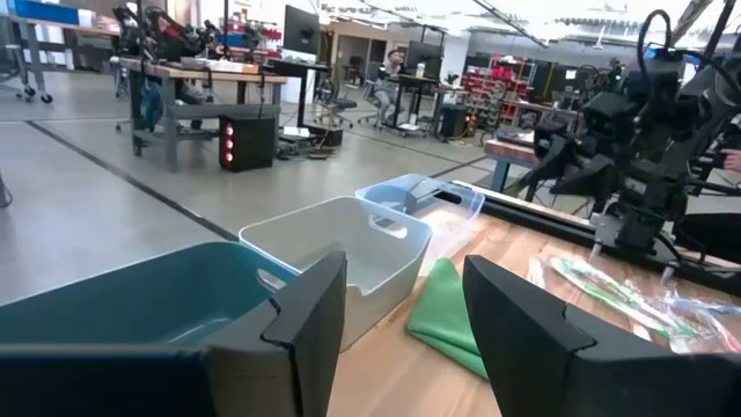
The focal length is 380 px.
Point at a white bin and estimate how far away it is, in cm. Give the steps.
Pixel: (330, 226)
Endpoints: (308, 206), (399, 302)
Span in pixels = √((399 - 308)² + (302 - 206)²) = 132 px
Actual span ≈ 15.5 cm
Distance from the camera = focal length × actual span / span in pixels = 380 × 15.5 / 132 = 44.6 cm
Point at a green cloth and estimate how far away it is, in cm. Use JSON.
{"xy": [438, 324], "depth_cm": 38.5}
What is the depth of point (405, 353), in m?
0.359
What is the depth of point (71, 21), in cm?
433.1
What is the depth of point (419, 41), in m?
5.772
